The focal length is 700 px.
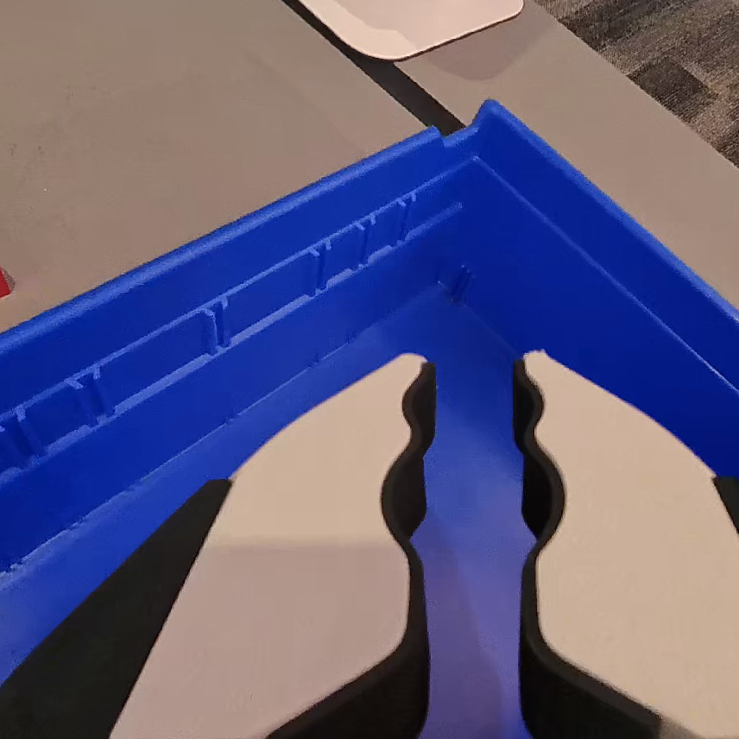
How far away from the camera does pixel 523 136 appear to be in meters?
0.284

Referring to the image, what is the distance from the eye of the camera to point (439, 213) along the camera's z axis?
31.7cm

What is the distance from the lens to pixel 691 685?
0.062 metres

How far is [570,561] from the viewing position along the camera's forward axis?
0.258ft

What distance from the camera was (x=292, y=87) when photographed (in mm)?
430

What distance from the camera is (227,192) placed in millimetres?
380

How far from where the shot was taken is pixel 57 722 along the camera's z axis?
7.0 cm
